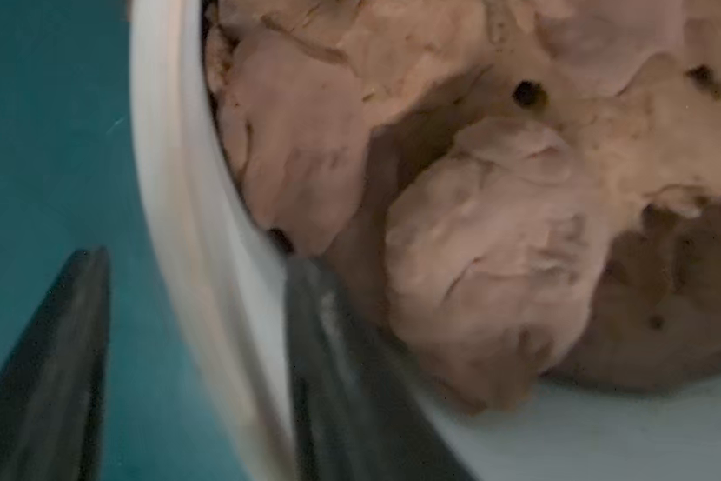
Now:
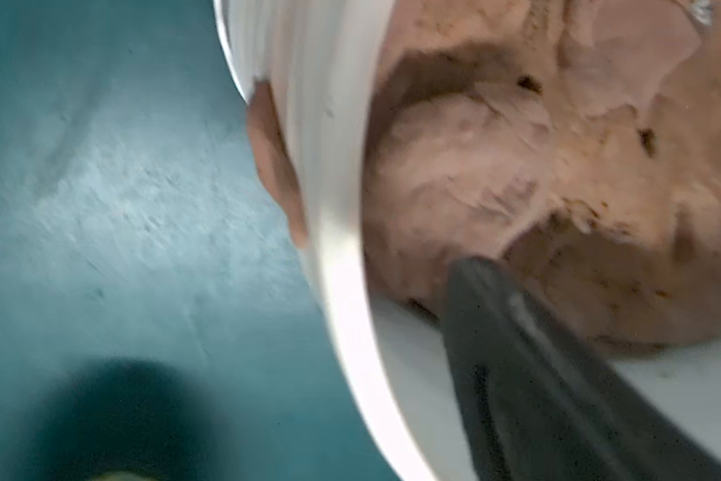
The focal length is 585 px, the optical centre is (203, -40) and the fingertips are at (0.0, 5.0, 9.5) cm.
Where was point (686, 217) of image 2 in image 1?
out of view
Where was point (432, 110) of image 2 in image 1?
[417, 195]
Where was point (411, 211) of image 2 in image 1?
[453, 317]
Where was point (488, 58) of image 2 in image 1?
[467, 88]
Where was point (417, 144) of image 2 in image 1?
[416, 246]
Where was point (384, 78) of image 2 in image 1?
[358, 172]
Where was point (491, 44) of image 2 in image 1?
[459, 75]
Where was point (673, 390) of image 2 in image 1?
out of view
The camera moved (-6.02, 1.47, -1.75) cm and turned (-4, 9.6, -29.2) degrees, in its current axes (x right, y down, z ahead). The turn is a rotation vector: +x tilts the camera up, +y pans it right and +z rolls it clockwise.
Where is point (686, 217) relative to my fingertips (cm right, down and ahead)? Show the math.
Match in image 1: out of view, so can't triangulate
Depth ≈ 16.7 cm
Right of the camera ≈ 13.9 cm
Down from the camera ≈ 6.9 cm
From the fingertips = (right, down, depth) - fingertips = (13.9, 6.9, 16.7) - (0.0, 5.0, 9.5) = (13.9, 1.9, 7.2) cm
If I closed now, would that point be between the fingertips? no
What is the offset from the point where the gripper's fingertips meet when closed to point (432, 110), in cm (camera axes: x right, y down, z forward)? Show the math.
Match in image 1: (417, 195)
Lens distortion: small
Corrected for the turn = (417, 195) rotated by (4, -9.6, 29.2) degrees = (189, 191)
Parallax in x = 189 - 432 = -243 px
Pixels from centre = 189 - 203 = -14 px
Depth = (focal length * move right - pixels from centre * move ahead) / parallax = (585 * (-6.02) - (-14) * (-1.75)) / (-243) = (-3521.7 - 24.5) / (-243) = -3546.2 / (-243) = 14.6 cm
Right of the camera ≈ 5.7 cm
Down from the camera ≈ 3.5 cm
From the fingertips = (right, down, depth) - fingertips = (5.7, 3.5, 14.6) - (0.0, 5.0, 9.5) = (5.7, -1.5, 5.1) cm
If I closed now, would that point be between the fingertips? no
